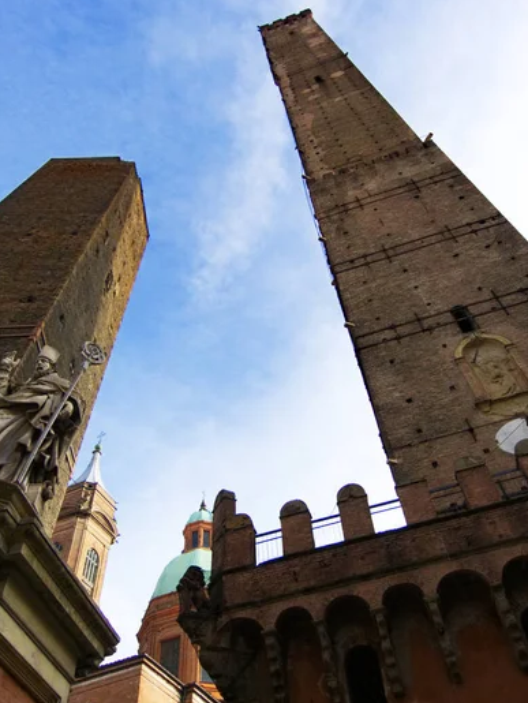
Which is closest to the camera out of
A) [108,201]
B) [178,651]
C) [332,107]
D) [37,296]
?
[37,296]

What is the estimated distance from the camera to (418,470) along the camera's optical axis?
35.0 ft

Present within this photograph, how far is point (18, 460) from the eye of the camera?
614 centimetres

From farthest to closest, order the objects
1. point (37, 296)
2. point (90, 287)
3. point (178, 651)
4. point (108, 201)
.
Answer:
point (178, 651) → point (108, 201) → point (90, 287) → point (37, 296)

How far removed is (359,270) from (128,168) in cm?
592

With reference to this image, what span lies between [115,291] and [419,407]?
6.45 m

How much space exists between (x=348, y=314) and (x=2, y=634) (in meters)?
11.0

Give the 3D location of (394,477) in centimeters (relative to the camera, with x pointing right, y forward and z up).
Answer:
(202, 1071, -193)

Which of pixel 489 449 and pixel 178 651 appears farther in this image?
pixel 178 651

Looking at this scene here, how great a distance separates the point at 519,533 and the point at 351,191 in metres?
13.1

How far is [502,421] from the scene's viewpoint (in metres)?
11.0

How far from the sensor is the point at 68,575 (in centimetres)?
554

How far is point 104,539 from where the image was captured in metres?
32.3

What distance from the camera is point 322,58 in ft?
95.5

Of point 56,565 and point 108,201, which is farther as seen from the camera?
point 108,201

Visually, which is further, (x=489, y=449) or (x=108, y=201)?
(x=108, y=201)

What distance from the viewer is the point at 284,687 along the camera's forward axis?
7.63 meters

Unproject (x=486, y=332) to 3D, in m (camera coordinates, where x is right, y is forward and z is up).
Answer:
(4.11, 12.86, 0.35)

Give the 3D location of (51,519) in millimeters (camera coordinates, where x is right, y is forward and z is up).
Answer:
(-2561, 8456, -2022)

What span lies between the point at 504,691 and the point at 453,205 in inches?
489

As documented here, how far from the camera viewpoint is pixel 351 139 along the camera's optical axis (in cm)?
2204

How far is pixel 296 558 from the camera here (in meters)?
8.58

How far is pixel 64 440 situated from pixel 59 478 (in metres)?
1.95
